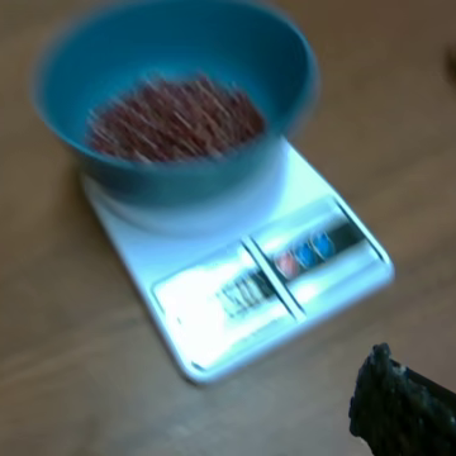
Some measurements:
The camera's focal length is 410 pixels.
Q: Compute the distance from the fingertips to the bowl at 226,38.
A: 27.4 centimeters from the fingertips.
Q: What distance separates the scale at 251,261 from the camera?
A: 26.5 centimeters from the camera.
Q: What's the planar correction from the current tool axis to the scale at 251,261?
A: It's 5.4 centimeters right and 6.3 centimeters down in the gripper's frame.
